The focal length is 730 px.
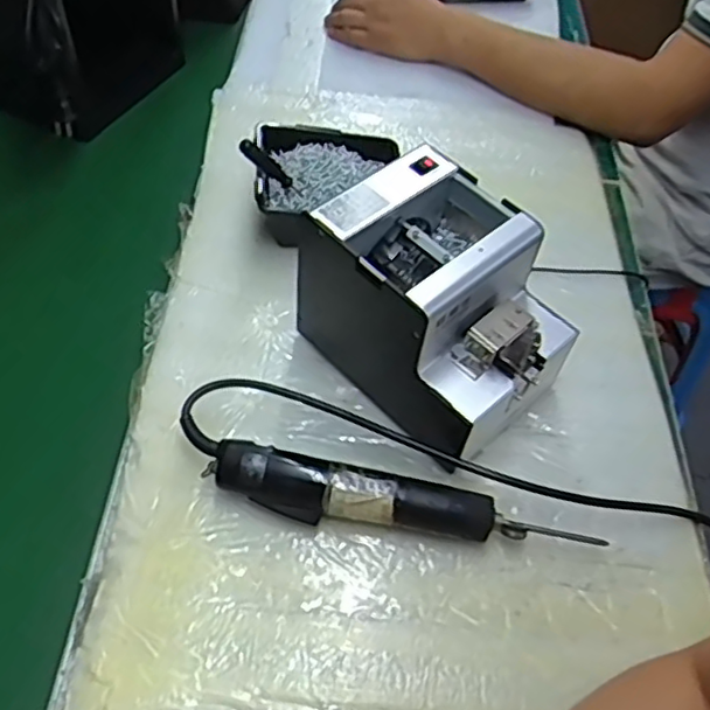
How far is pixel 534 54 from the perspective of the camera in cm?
82.0

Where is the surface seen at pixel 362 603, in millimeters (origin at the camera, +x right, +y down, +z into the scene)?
(5, 168, 497)

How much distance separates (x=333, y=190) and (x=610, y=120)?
0.362 m

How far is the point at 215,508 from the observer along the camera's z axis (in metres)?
0.529

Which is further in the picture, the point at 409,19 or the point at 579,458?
the point at 409,19

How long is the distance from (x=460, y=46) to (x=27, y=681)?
0.831 meters

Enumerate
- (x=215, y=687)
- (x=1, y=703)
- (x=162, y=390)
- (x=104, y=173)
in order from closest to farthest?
(x=215, y=687) < (x=162, y=390) < (x=1, y=703) < (x=104, y=173)

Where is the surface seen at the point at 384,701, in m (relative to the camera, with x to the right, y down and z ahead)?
(0.019, 0.218, 0.462)

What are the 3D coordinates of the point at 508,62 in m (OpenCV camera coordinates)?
(0.175, -0.333, 0.835)

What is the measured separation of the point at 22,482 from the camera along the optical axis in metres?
0.723

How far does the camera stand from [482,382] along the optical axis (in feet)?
1.725

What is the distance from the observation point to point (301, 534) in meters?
0.524

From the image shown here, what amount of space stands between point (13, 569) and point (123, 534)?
0.914 feet

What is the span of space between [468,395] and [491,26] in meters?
0.511

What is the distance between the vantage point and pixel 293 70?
2.819ft

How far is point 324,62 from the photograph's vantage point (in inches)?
34.76

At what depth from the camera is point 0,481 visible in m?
0.721

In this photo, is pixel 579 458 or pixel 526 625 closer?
pixel 526 625

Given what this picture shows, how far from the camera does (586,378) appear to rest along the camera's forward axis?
2.042 ft

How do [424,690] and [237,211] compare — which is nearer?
[424,690]

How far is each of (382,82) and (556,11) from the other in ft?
1.124

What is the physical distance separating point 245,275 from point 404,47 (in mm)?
417

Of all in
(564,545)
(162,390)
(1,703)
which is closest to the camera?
(564,545)
